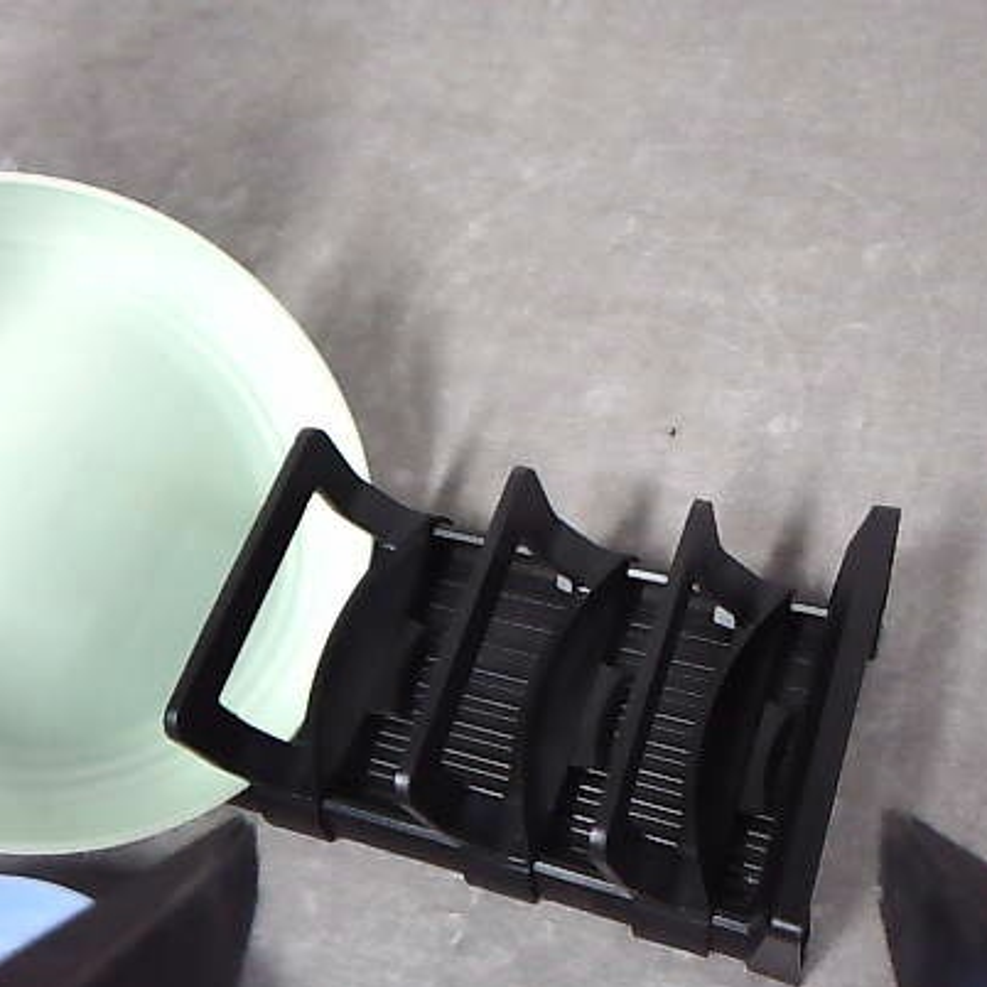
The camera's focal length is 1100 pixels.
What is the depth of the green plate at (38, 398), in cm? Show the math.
Real span ~ 19.4 cm
Opposite edges: (65, 182), (65, 848)
Span in the image = 848 - 182 = 666 px
Depth = focal length * real span / span in the image = 1100 * 19.4 / 666 = 32.0 cm
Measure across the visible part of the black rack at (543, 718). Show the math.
Real span ~ 17.7 cm
Opposite edges: (216, 603), (844, 745)
Span in the image = sqrt((844 - 216)**2 + (745 - 603)**2) = 644 px
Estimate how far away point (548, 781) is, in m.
0.341
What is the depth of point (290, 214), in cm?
49.4
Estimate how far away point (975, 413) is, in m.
0.393
